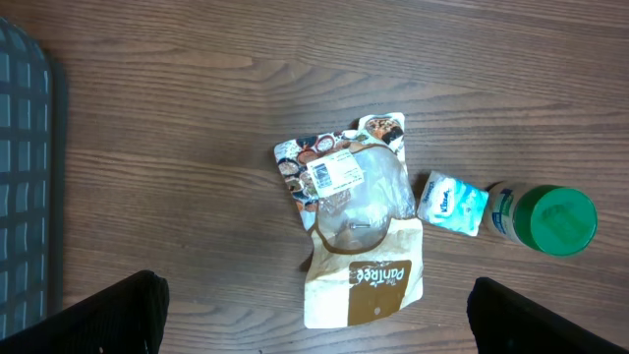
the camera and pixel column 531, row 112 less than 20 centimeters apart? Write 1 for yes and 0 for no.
0
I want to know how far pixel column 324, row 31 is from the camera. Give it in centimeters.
35.7 centimeters
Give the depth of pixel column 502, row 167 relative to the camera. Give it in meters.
0.375 meters
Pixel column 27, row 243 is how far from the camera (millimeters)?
290 millimeters
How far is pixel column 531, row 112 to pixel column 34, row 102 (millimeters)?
519 millimeters
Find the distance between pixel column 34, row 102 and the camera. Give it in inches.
11.4 inches
